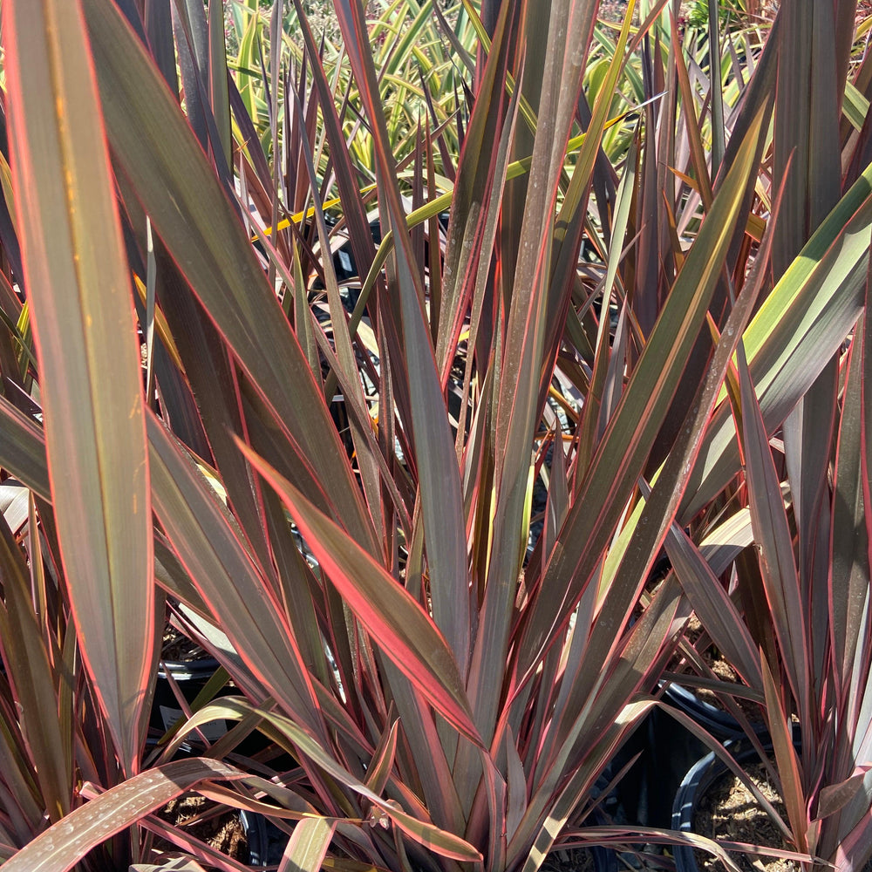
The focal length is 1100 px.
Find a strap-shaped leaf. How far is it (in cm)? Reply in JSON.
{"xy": [380, 607], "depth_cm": 92.3}
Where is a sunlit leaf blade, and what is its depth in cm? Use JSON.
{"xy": [639, 412], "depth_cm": 102.4}
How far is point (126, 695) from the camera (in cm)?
95.4
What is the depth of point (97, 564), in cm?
86.3
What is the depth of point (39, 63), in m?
0.742
